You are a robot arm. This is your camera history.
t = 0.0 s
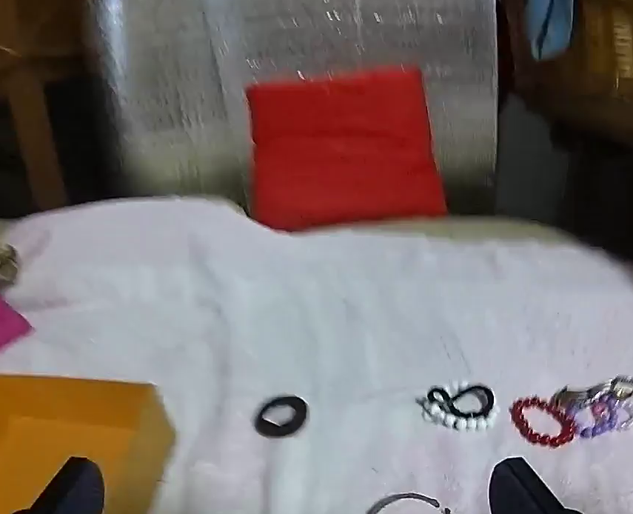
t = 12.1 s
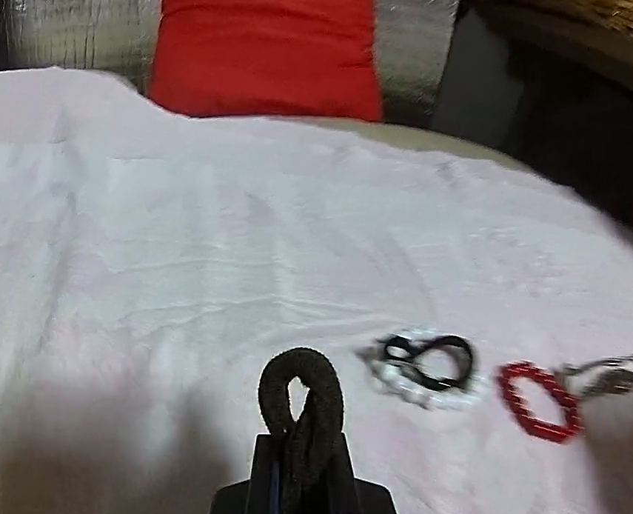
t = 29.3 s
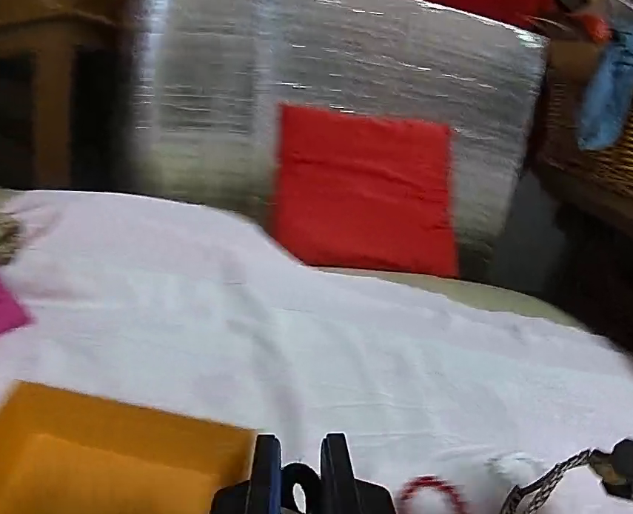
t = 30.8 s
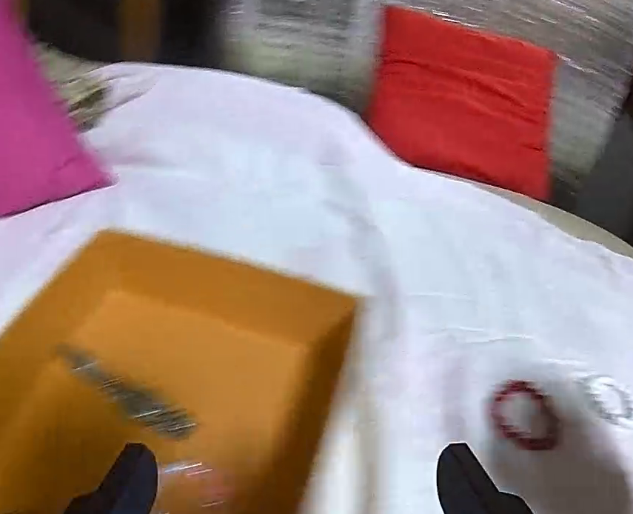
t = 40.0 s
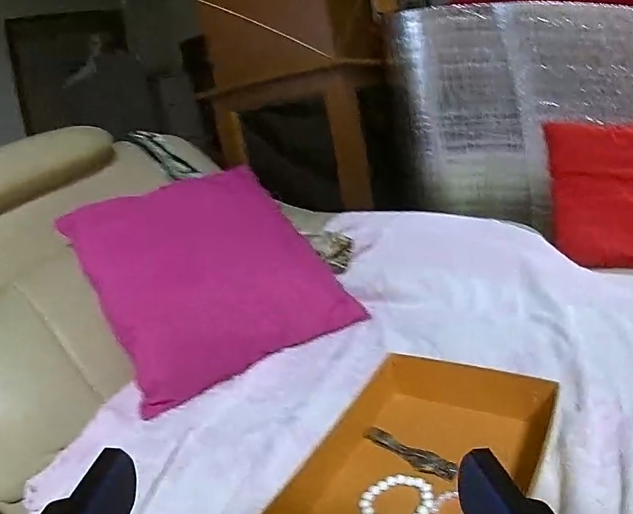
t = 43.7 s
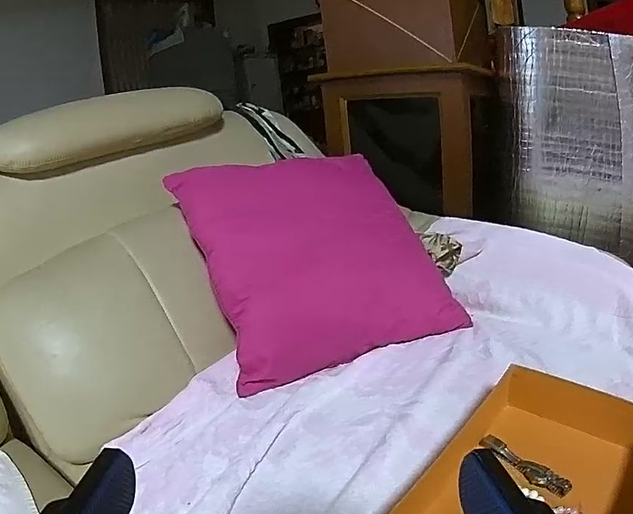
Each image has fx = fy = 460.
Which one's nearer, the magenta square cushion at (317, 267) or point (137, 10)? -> The magenta square cushion at (317, 267).
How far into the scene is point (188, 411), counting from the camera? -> 561 mm or so.
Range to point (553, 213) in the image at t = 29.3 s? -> About 1145 mm.
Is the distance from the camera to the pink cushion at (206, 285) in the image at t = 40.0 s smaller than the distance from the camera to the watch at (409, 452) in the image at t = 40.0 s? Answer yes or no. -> No.
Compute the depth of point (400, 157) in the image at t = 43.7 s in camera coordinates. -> 1183 mm from the camera.
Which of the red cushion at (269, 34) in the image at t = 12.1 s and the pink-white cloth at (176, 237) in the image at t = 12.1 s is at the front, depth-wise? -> Looks like the pink-white cloth.
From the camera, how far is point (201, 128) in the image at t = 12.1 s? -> About 529 mm from the camera.
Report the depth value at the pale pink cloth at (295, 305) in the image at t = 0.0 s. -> Looks like 557 mm.
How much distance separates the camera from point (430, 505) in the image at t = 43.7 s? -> Around 377 mm.
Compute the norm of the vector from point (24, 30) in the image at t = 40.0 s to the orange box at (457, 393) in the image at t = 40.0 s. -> About 5018 mm apart.
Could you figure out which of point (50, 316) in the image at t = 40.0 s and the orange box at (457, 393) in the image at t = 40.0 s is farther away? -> point (50, 316) in the image at t = 40.0 s
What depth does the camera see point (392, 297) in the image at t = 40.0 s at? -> It's 810 mm away.
